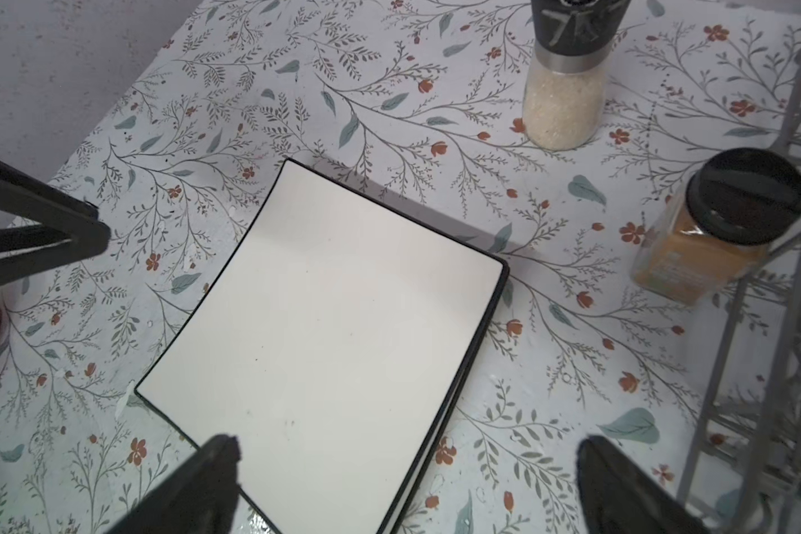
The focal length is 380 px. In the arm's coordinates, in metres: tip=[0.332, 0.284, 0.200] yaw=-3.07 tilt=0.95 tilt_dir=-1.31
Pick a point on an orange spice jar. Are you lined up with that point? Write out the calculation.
Orange spice jar: pixel (716, 229)
Going straight down, the gripper lands at: (478, 444)
Offset right in the picture ≈ 0.129 m
Offset up in the picture ≈ 0.086 m
Picture right, in the arm's axes = (cos(yaw), sin(yaw)) = (cos(-3.07), sin(-3.07)) = (-0.997, -0.072)
Picture up, in the arm's axes = (-sin(yaw), cos(yaw)) = (0.072, -0.997)
Move = offset right * picture right + offset up * picture up = 0.129 * (-0.997, -0.072) + 0.086 * (0.072, -0.997) = (-0.122, -0.095) m
Goal = tip + move = (0.332, 0.284) + (-0.122, -0.095) = (0.210, 0.189) m
Length of the move = sqrt((-0.122)^2 + (-0.095)^2) = 0.155 m
Lined up (within 0.02 m)? 0.155 >= 0.02, so no
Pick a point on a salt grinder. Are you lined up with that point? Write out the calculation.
Salt grinder: pixel (566, 41)
Going straight down, the gripper lands at: (478, 444)
Offset right in the picture ≈ 0.083 m
Offset up in the picture ≈ 0.207 m
Picture right, in the arm's axes = (cos(yaw), sin(yaw)) = (cos(-3.07), sin(-3.07)) = (-0.997, -0.072)
Picture up, in the arm's axes = (-sin(yaw), cos(yaw)) = (0.072, -0.997)
Move = offset right * picture right + offset up * picture up = 0.083 * (-0.997, -0.072) + 0.207 * (0.072, -0.997) = (-0.068, -0.212) m
Goal = tip + move = (0.332, 0.284) + (-0.068, -0.212) = (0.264, 0.072) m
Length of the move = sqrt((-0.068)^2 + (-0.212)^2) = 0.223 m
Lined up (within 0.02 m)? 0.223 >= 0.02, so no
